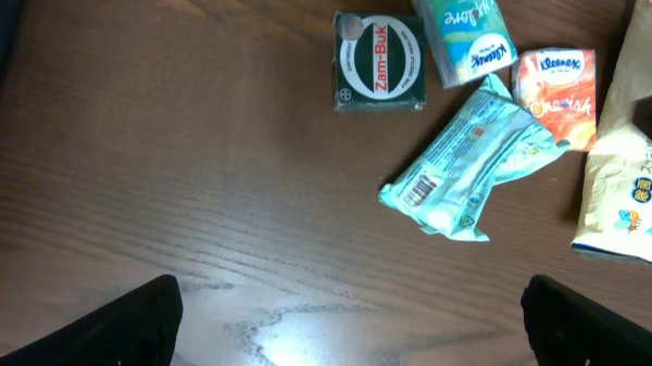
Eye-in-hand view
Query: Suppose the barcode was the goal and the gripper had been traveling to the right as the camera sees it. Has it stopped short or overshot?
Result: stopped short
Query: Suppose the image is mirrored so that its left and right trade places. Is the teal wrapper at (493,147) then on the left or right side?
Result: left
